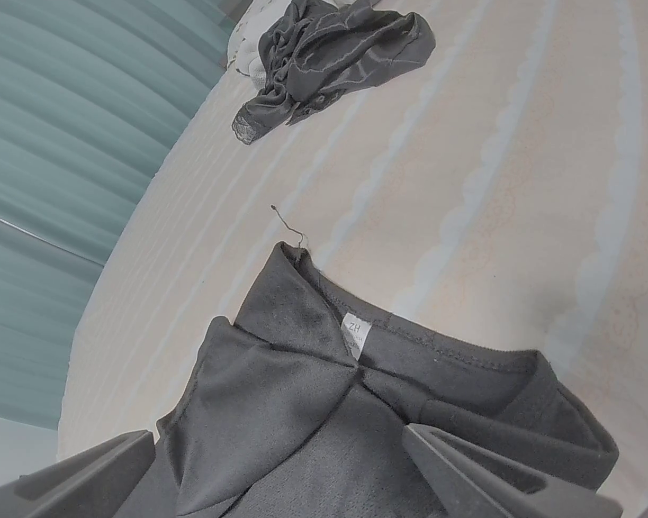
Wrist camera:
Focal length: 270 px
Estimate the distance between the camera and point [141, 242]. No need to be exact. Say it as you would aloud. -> six hundred forty-eight millimetres
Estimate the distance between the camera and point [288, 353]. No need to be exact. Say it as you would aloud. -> one hundred sixty-nine millimetres
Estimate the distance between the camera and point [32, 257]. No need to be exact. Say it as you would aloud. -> one thousand thirteen millimetres
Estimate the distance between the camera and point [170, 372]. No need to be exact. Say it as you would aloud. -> two hundred sixty-seven millimetres
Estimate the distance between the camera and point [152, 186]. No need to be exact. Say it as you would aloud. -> nine hundred seventy-nine millimetres
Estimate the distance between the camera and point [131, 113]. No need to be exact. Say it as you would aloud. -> one thousand one hundred fifty-seven millimetres
